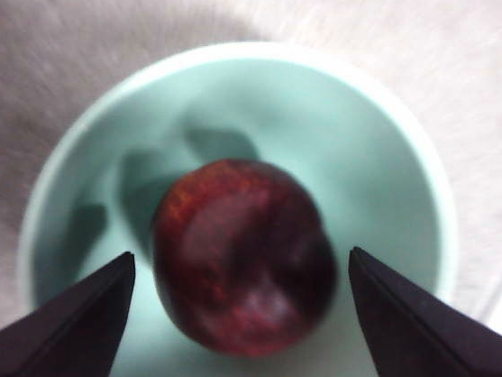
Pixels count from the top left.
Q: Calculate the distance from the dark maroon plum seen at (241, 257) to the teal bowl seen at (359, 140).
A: I get 2.2 inches.
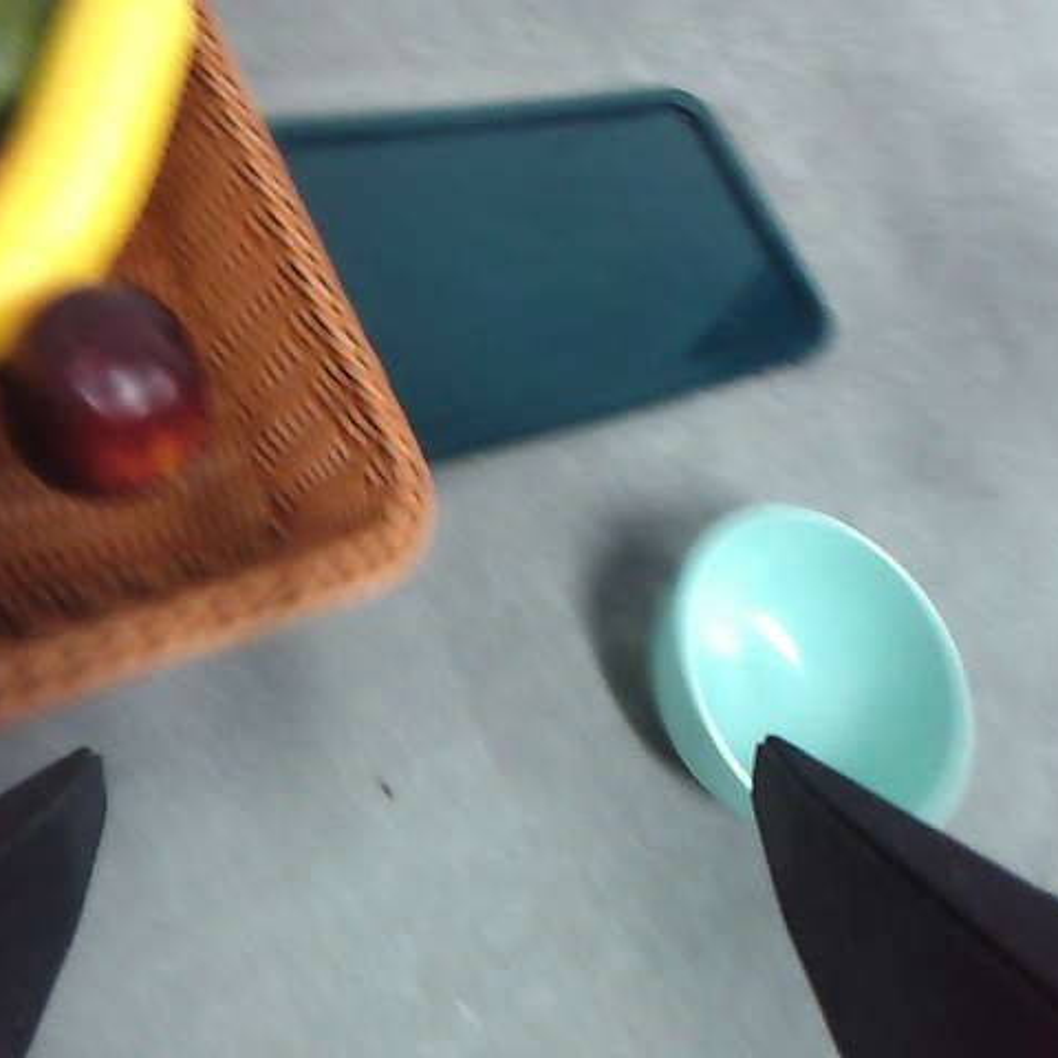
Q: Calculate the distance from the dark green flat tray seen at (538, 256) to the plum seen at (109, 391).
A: I get 9.2 inches.
